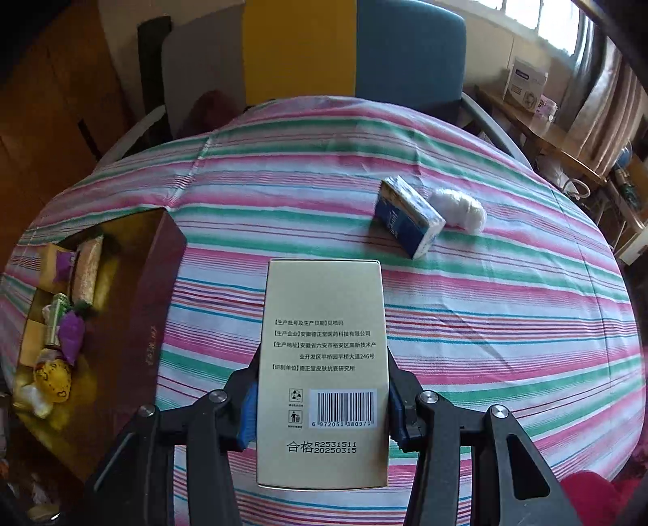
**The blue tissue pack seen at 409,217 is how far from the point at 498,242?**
Approximately 5.8 in

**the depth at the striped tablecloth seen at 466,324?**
Approximately 8.3 in

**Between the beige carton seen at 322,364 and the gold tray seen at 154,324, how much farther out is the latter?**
Approximately 3.7 in

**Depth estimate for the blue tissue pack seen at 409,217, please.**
Approximately 8.7 in

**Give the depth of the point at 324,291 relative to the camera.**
Approximately 4.1 in

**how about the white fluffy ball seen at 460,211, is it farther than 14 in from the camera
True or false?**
False

